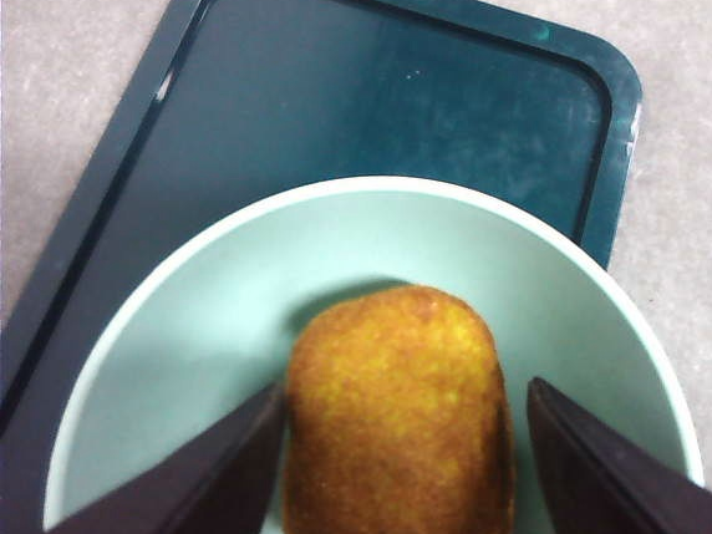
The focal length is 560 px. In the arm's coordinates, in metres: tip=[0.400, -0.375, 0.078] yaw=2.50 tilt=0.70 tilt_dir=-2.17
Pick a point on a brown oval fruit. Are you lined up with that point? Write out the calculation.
Brown oval fruit: at (400, 436)
Where the gripper would land if it went straight down: (412, 396)
Offset right in the picture ≈ -0.003 m
Offset up in the picture ≈ -0.008 m
Picture right, in the arm's axes = (cos(yaw), sin(yaw)) = (cos(2.50), sin(2.50)) = (-0.801, 0.598)
Picture up, in the arm's axes = (-sin(yaw), cos(yaw)) = (-0.598, -0.801)
Move = offset right × picture right + offset up × picture up = -0.003 × (-0.801, 0.598) + (-0.008) × (-0.598, -0.801) = (0.007, 0.005) m
Target = tip + move = (0.400, -0.375) + (0.007, 0.005) = (0.407, -0.370) m
Distance to move = √(0.007² + 0.005²) = 0.009 m
Lined up (within 0.02 m)? 0.009 < 0.02, so yes
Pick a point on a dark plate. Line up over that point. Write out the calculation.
Dark plate: at (374, 98)
Where the gripper would land if it went straight down: (412, 396)
Offset right in the picture ≈ -0.014 m
Offset up in the picture ≈ 0.104 m
Picture right, in the arm's axes = (cos(yaw), sin(yaw)) = (cos(2.50), sin(2.50)) = (-0.801, 0.598)
Picture up, in the arm's axes = (-sin(yaw), cos(yaw)) = (-0.598, -0.801)
Move = offset right × picture right + offset up × picture up = -0.014 × (-0.801, 0.598) + 0.104 × (-0.598, -0.801) = (-0.051, -0.092) m
Target = tip + move = (0.400, -0.375) + (-0.051, -0.092) = (0.349, -0.467) m
Distance to move = √((-0.051)² + (-0.092)²) = 0.105 m
Already lined up (within 0.02 m)? 0.105 ≥ 0.02, so no
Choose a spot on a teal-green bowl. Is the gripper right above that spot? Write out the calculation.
Teal-green bowl: at (199, 321)
Where the gripper would land if it went straight down: (412, 396)
Offset right in the picture ≈ -0.048 m
Offset up in the picture ≈ 0.017 m
Picture right, in the arm's axes = (cos(yaw), sin(yaw)) = (cos(2.50), sin(2.50)) = (-0.801, 0.598)
Picture up, in the arm's axes = (-sin(yaw), cos(yaw)) = (-0.598, -0.801)
Move = offset right × picture right + offset up × picture up = -0.048 × (-0.801, 0.598) + 0.017 × (-0.598, -0.801) = (0.028, -0.042) m
Target = tip + move = (0.400, -0.375) + (0.028, -0.042) = (0.428, -0.417) m
Distance to move = √(0.028² + (-0.042)²) = 0.050 m
Lined up (within 0.02 m)? 0.050 ≥ 0.02, so no
